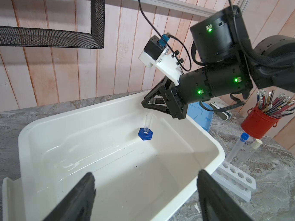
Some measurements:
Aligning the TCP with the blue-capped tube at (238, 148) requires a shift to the right.
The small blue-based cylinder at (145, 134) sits 33 centimeters from the gripper's fingertips.
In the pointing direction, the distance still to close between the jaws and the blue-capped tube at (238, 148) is 22 centimeters.
